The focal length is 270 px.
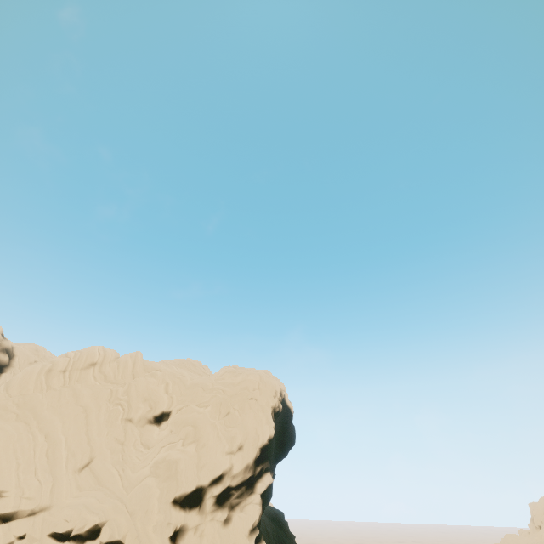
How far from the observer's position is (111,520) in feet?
69.7

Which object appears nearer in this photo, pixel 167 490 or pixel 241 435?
pixel 167 490

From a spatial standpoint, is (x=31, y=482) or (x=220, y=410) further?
(x=220, y=410)

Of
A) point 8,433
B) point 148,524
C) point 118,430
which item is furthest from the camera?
point 118,430

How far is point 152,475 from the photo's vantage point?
25016 millimetres

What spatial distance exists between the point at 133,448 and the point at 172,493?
792cm

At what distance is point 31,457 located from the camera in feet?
78.3

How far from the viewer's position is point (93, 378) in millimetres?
35844

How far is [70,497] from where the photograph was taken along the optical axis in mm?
23109

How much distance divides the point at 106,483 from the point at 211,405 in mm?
11082

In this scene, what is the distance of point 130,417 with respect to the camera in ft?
101

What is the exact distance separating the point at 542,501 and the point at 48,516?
109 m

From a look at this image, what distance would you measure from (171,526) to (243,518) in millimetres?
6589

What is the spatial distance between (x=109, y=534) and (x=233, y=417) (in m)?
13.2

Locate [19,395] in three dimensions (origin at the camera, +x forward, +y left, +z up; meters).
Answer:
(29.91, 27.80, -13.60)

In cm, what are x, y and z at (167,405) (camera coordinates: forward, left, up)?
(3244, 1252, -1586)

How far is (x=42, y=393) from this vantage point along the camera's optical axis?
30.7 meters

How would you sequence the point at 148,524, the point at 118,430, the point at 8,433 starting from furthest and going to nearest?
the point at 118,430, the point at 8,433, the point at 148,524

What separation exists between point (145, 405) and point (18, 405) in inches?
487

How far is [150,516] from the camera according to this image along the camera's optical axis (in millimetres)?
22516

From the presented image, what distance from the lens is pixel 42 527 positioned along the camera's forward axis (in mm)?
20688

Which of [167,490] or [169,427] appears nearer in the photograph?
[167,490]

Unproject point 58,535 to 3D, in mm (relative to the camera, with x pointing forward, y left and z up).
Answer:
(20375, 16013, -19706)
